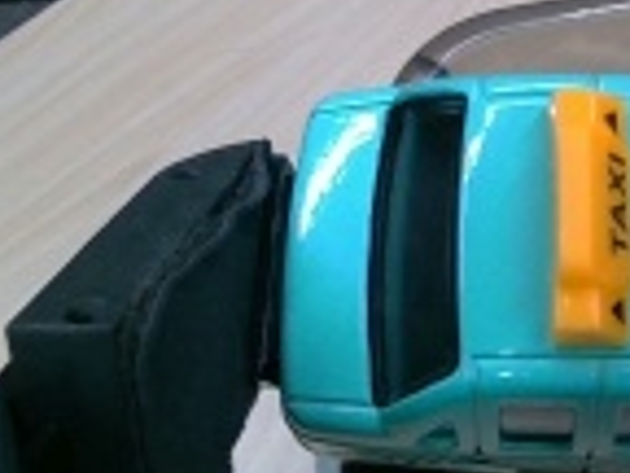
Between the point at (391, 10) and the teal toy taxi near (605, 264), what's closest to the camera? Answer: the teal toy taxi near (605, 264)
